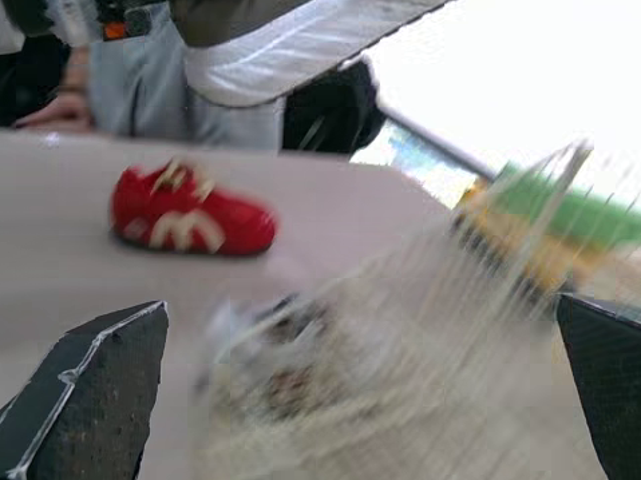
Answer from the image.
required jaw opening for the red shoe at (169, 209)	8 cm
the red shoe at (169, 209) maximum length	15 cm
